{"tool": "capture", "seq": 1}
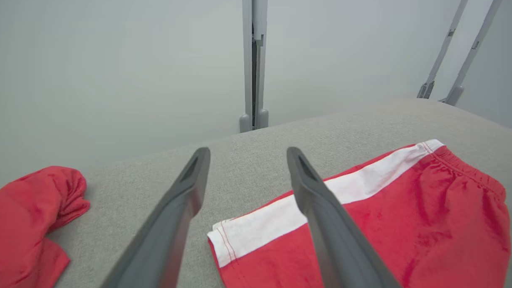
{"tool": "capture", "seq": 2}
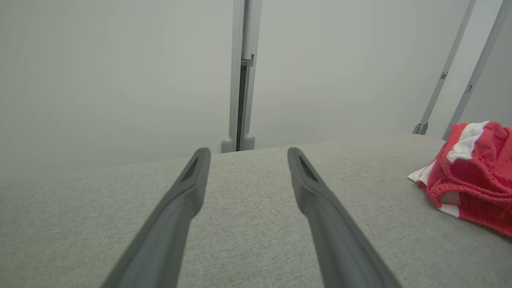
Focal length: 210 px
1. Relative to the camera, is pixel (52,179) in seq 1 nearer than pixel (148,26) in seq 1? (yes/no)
yes
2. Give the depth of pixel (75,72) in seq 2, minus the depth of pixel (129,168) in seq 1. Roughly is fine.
10 cm
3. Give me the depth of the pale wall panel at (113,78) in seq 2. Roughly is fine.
48 cm
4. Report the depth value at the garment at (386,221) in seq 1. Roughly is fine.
23 cm
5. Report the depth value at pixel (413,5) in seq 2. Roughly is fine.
73 cm
